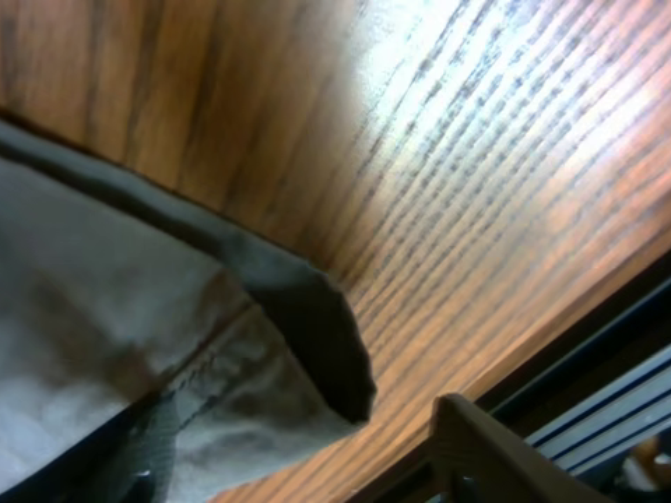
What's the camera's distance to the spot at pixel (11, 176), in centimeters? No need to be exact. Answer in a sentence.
From the viewpoint of this photo, the spot at pixel (11, 176) is 7 cm away.
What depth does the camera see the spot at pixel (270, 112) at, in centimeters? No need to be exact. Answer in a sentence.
Measured from the camera, the spot at pixel (270, 112) is 7 cm away.
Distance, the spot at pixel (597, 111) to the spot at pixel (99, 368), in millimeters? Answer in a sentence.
The spot at pixel (597, 111) and the spot at pixel (99, 368) sit about 119 mm from each other.
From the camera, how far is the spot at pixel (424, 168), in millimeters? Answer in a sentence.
The distance between the lens and the spot at pixel (424, 168) is 89 mm.
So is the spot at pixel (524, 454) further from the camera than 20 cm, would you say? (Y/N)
N
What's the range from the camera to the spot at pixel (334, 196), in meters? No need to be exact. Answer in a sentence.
The spot at pixel (334, 196) lies at roughly 0.09 m from the camera.
